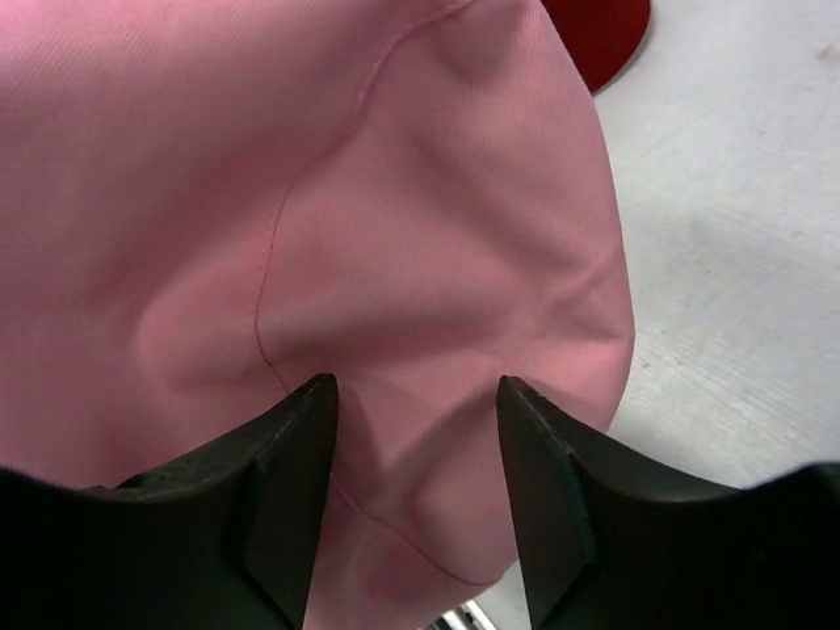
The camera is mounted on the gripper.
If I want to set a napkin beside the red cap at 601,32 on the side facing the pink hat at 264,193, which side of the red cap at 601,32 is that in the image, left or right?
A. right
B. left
B
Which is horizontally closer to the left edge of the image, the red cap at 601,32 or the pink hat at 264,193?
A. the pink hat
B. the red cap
A
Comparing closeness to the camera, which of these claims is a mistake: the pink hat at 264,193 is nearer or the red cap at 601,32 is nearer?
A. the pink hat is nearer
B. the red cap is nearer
B
